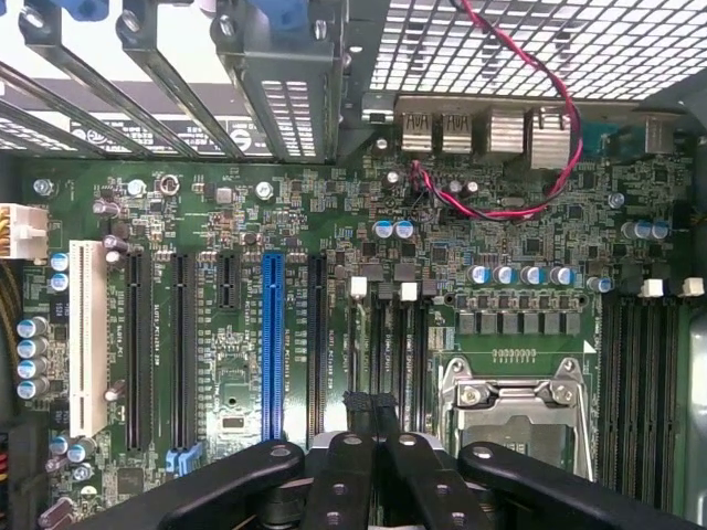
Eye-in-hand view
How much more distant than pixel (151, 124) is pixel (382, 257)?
5.7 centimetres
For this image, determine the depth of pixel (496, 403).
20.5 centimetres
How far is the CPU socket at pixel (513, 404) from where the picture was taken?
20.6 centimetres
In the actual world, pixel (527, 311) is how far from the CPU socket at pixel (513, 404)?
4.5 centimetres
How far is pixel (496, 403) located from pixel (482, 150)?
11.7 centimetres
